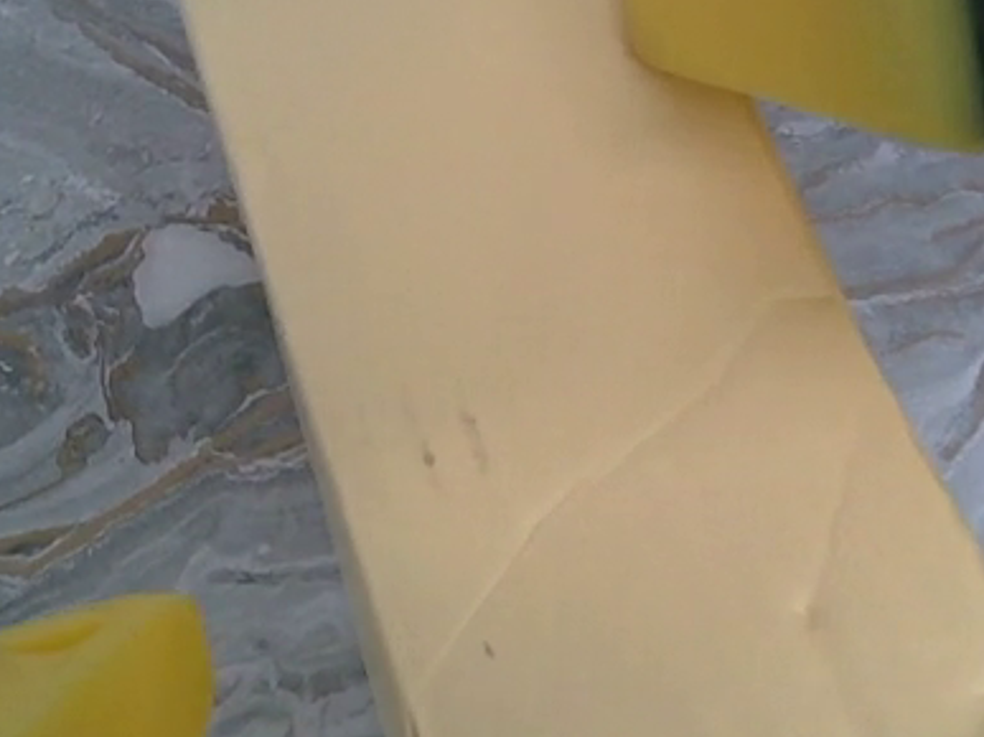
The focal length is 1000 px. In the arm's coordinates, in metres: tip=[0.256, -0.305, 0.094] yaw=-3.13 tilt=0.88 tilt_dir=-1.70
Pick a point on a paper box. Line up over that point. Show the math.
Paper box: pixel (542, 301)
Going straight down, the gripper lands at: (618, 651)
Gap right in the picture ≈ -0.011 m
Gap up in the picture ≈ 0.024 m
Picture right, in the arm's axes = (cos(yaw), sin(yaw)) = (cos(-3.13), sin(-3.13)) = (-1.000, -0.012)
Picture up, in the arm's axes = (-sin(yaw), cos(yaw)) = (0.012, -1.000)
Move = gap right * picture right + gap up * picture up = -0.011 * (-1.000, -0.012) + 0.024 * (0.012, -1.000) = (0.011, -0.024) m
Target = tip + move = (0.256, -0.305) + (0.011, -0.024) = (0.267, -0.329) m
Length of the move = sqrt(0.011^2 + (-0.024)^2) = 0.026 m
Lined up before moving (within 0.02 m)? 0.026 >= 0.02, so no
